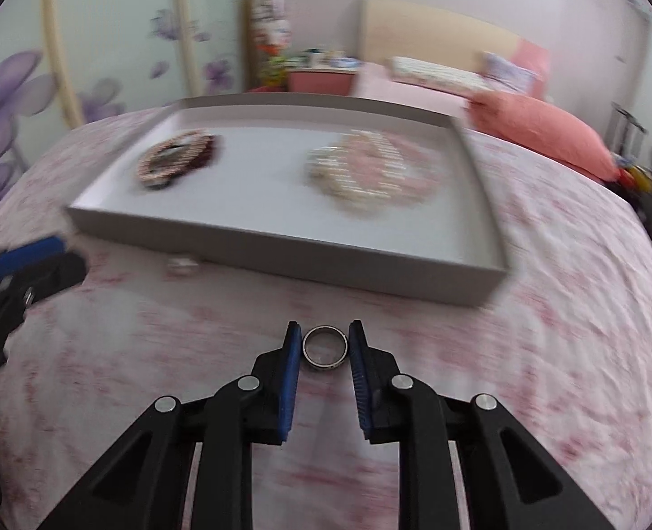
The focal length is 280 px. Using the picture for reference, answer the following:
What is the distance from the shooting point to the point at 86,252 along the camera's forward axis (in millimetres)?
158

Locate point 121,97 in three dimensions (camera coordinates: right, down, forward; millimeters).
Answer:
(-879, -712, 776)

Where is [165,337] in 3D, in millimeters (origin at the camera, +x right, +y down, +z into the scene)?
(-84, 39, 124)

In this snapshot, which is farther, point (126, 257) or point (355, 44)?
point (355, 44)

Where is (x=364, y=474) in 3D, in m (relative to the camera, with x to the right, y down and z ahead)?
(0.016, 0.087, 0.090)

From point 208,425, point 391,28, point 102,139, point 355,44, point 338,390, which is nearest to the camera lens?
point 208,425

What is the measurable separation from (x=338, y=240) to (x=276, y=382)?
0.339 ft

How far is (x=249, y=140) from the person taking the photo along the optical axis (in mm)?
245

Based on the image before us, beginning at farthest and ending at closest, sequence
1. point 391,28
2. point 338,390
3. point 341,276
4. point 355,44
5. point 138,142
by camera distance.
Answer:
point 355,44 → point 391,28 → point 138,142 → point 341,276 → point 338,390

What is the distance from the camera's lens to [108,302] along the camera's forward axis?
13.3 cm

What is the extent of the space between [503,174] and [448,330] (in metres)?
0.203

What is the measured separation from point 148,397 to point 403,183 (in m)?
0.220

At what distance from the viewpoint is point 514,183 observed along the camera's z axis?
0.739ft

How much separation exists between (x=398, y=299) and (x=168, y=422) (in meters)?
0.120

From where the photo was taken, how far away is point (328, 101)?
0.831 ft

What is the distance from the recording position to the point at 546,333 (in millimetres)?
127

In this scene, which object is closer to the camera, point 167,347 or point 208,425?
point 208,425

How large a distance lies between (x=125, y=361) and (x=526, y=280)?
249 millimetres

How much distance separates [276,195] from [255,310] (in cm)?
9.1

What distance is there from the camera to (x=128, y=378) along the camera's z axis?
10.8 centimetres

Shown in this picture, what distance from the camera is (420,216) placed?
0.183 metres

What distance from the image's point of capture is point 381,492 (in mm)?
84

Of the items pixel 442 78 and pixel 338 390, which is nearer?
pixel 338 390
